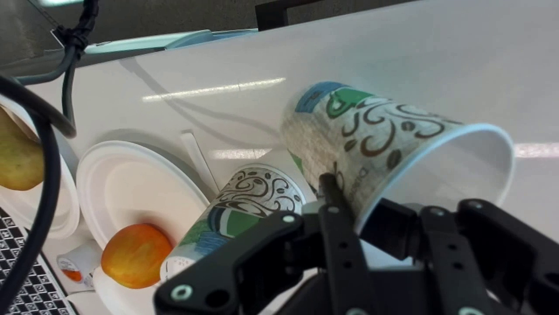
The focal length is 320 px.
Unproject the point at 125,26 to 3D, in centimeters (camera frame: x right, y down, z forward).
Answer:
(-68.9, -59.1, 141.7)

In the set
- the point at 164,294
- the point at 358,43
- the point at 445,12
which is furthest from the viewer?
the point at 358,43

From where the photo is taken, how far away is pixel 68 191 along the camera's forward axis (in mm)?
431

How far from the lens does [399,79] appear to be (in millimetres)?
223

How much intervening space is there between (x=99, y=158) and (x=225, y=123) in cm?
18.2

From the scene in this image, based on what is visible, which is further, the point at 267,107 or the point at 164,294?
the point at 267,107

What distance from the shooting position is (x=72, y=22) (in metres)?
1.474

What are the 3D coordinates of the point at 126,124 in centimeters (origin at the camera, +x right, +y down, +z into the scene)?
(-16.9, -3.9, 35.0)

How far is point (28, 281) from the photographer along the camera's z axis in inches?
23.25

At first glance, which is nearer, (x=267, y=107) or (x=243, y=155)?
(x=267, y=107)

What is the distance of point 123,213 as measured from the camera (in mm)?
424

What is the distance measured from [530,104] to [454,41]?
0.062 m

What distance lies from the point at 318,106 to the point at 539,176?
162 millimetres

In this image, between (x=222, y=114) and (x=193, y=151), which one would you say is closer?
(x=222, y=114)

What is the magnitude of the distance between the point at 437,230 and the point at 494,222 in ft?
0.066

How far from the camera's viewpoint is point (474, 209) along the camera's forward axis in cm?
12.0

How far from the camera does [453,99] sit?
0.709 ft

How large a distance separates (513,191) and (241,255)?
0.720 ft

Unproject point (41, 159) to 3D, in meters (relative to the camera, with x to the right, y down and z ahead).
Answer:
(-0.303, -0.001, 0.405)

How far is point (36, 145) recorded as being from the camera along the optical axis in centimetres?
40.4

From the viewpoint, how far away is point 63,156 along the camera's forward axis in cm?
40.8

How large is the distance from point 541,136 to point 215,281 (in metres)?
0.225

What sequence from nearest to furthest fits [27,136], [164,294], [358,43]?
[164,294]
[358,43]
[27,136]
